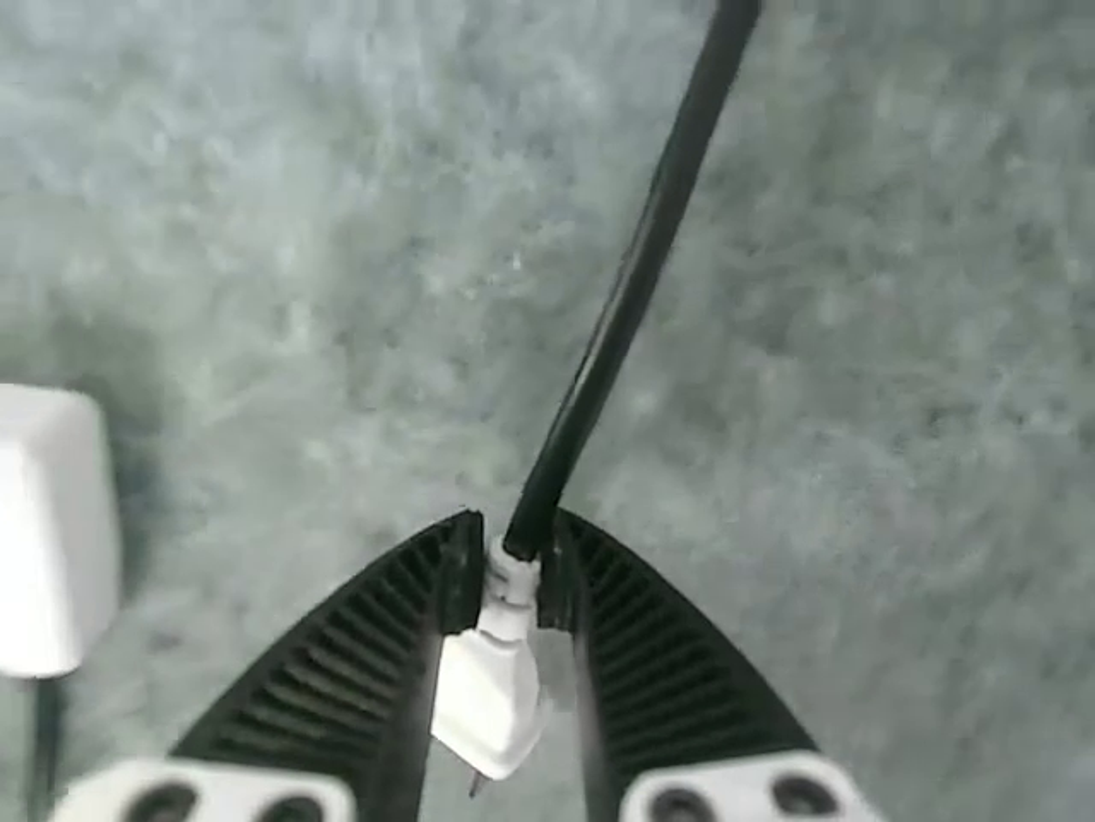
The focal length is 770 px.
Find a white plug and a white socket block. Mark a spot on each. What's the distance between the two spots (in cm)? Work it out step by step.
White plug: at (491, 709), depth ≈ 13.1 cm
White socket block: at (59, 509), depth ≈ 12.8 cm
Difference in the image plane ≈ 7.9 cm
Depth difference = 13.1 − 12.8 = 0.3 cm
Total distance = √(difference in the image plane² + depth difference²) = √(7.9² + 0.3²) = 7.9 cm
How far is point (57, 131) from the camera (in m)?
0.13
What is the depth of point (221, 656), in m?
0.16
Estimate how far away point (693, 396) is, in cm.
13.7
